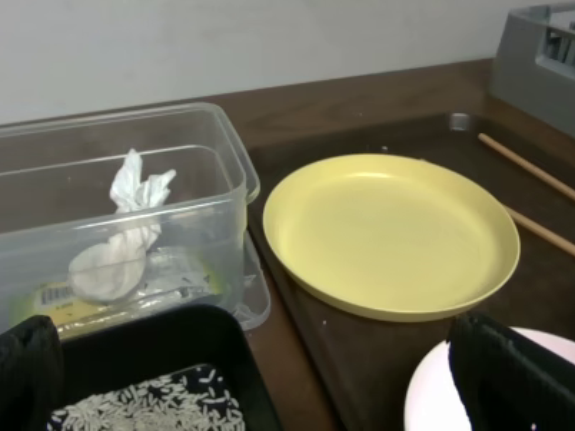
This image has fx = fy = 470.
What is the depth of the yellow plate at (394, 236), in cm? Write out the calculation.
Actual span: about 17.9 cm
Edge pixels: (263, 217), (517, 259)
Span in the image = sqrt((517 - 263)^2 + (259 - 217)^2) = 257 px
Distance from the camera = focal length * actual span / span in the image = 470 * 17.9 / 257 = 32.7 cm
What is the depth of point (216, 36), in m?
0.577
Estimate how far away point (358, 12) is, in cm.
60.7
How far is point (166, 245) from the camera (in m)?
0.253
